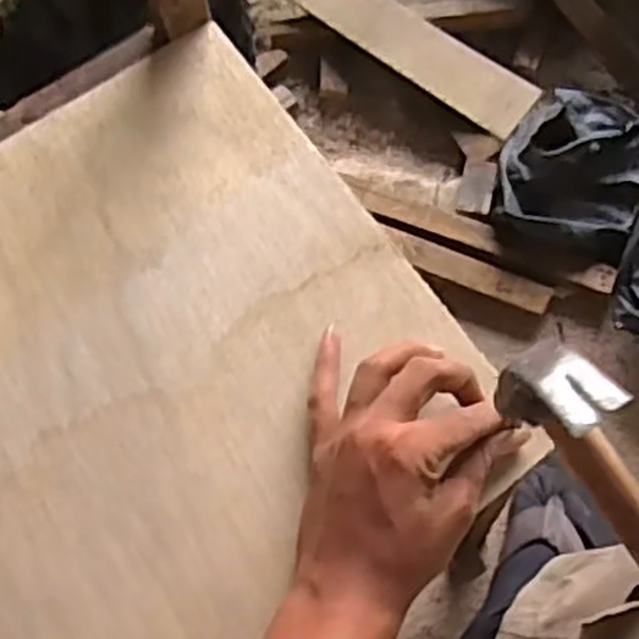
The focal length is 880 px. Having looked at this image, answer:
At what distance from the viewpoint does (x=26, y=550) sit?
18.11 inches

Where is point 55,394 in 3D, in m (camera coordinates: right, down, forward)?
(-0.139, 0.040, 0.482)

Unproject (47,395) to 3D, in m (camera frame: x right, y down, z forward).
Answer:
(-0.143, 0.040, 0.482)

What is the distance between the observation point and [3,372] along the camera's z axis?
19.25 inches

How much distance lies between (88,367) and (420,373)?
0.184 meters

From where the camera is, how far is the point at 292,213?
50.7 centimetres

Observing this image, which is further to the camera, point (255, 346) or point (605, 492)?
point (255, 346)

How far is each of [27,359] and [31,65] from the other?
42.4 cm

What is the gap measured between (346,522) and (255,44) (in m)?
0.667

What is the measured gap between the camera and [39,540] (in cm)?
46.0

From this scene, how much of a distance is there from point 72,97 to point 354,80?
0.424m

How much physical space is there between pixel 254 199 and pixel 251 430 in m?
0.136

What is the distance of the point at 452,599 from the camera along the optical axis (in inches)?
28.77

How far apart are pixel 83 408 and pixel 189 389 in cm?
5.7

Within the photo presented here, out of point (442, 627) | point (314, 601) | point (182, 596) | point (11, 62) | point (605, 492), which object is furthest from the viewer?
point (11, 62)

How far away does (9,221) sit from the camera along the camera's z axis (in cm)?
52.4

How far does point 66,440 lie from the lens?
47.5 cm

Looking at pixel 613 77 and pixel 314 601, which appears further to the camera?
pixel 613 77

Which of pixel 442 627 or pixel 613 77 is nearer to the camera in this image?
pixel 442 627

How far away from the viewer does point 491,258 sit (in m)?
0.801

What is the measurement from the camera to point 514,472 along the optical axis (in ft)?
1.468

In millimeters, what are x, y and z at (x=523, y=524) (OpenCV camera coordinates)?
(163, 163, 685)

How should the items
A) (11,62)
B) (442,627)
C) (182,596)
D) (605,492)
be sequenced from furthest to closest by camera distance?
(11,62) > (442,627) > (182,596) > (605,492)
